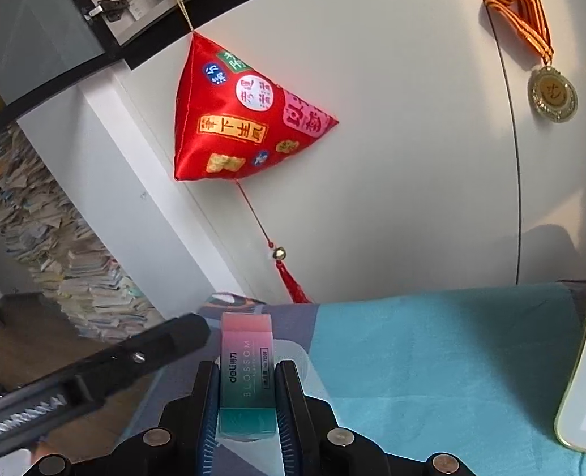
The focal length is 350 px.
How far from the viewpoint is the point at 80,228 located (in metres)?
0.798

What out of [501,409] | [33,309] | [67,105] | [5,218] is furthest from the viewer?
[33,309]

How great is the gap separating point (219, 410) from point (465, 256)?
0.498 m

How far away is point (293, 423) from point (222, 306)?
0.351 meters

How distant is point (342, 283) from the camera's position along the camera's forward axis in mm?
627

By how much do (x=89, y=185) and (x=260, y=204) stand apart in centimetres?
32.4

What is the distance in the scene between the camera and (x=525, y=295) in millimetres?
259

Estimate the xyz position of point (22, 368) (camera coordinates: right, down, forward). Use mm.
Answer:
(-1572, 730, 1487)

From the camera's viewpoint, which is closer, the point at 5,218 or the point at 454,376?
the point at 454,376

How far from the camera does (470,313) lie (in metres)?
0.272

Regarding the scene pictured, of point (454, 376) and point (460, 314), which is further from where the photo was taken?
point (460, 314)

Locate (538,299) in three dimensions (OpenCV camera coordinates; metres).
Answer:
(0.218, 0.045, 0.249)

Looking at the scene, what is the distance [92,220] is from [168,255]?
0.625 feet

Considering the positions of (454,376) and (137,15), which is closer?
(454,376)

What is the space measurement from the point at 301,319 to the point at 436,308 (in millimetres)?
135

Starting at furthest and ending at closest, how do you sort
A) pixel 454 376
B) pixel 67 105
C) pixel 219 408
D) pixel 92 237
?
pixel 92 237 > pixel 67 105 > pixel 454 376 > pixel 219 408

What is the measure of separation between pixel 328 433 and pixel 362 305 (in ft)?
0.850

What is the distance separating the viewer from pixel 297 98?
393mm

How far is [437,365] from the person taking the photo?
0.246 m

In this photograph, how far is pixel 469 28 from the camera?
307mm

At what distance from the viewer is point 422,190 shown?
462 millimetres

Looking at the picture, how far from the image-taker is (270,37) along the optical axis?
0.384 meters

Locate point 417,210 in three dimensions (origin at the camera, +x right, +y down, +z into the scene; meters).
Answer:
(0.181, -0.042, 0.483)
